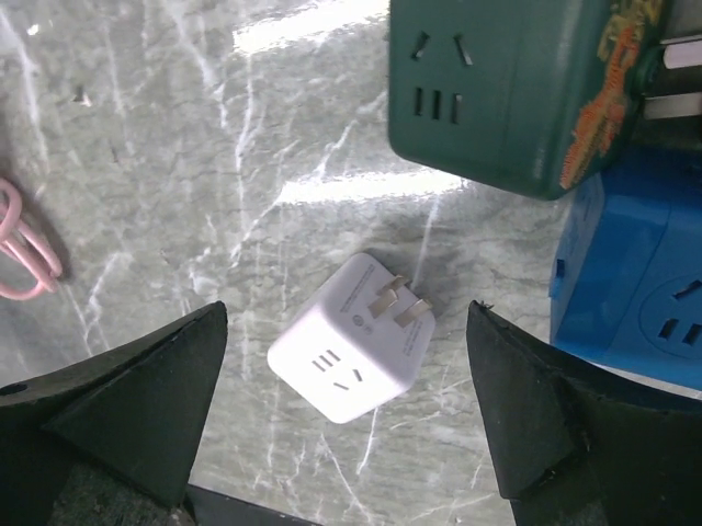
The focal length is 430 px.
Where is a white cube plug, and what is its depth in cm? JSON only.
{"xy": [349, 353], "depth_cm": 18.7}
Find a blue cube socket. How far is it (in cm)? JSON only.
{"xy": [627, 265], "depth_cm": 12.1}
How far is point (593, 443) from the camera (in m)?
0.065
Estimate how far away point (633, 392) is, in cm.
7.4
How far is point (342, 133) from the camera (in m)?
0.198
